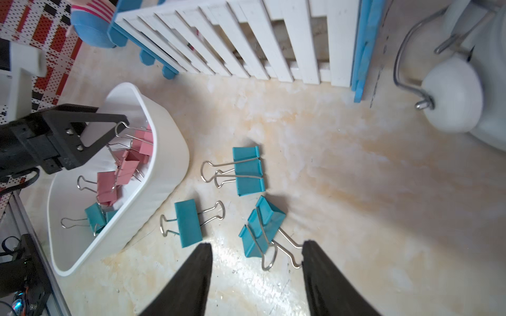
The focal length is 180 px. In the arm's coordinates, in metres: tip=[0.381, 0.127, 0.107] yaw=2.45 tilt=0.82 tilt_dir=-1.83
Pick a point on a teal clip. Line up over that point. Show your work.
Teal clip: at (248, 180)
Where the gripper would land: (293, 233)
Gap right in the image ≈ -0.044 m
Gap up in the image ≈ 0.051 m
Image right, in the arm's axes = (cos(yaw), sin(yaw)) = (cos(2.45), sin(2.45)) = (-0.770, 0.638)
Image up, in the arm's axes = (-sin(yaw), cos(yaw)) = (-0.638, -0.770)
Move = gap right × image right + gap up × image up = -0.044 × (-0.770, 0.638) + 0.051 × (-0.638, -0.770) = (0.001, -0.067) m
Goal = tip + move = (0.381, 0.127) + (0.001, -0.067) = (0.382, 0.060) m
Distance to move = √(0.001² + (-0.067)²) = 0.067 m
Already lined up (within 0.02 m)? 0.067 ≥ 0.02, so no
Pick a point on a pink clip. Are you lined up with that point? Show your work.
Pink clip: at (129, 162)
Where the gripper would land: (293, 233)
Gap right in the image ≈ -0.236 m
Gap up in the image ≈ 0.081 m
Image right, in the arm's axes = (cos(yaw), sin(yaw)) = (cos(2.45), sin(2.45)) = (-0.770, 0.638)
Image up, in the arm's axes = (-sin(yaw), cos(yaw)) = (-0.638, -0.770)
Move = gap right × image right + gap up × image up = -0.236 × (-0.770, 0.638) + 0.081 × (-0.638, -0.770) = (0.130, -0.213) m
Goal = tip + move = (0.381, 0.127) + (0.130, -0.213) = (0.511, -0.086) m
Distance to move = √(0.130² + (-0.213)²) = 0.250 m
Lined up (within 0.02 m)? 0.250 ≥ 0.02, so no
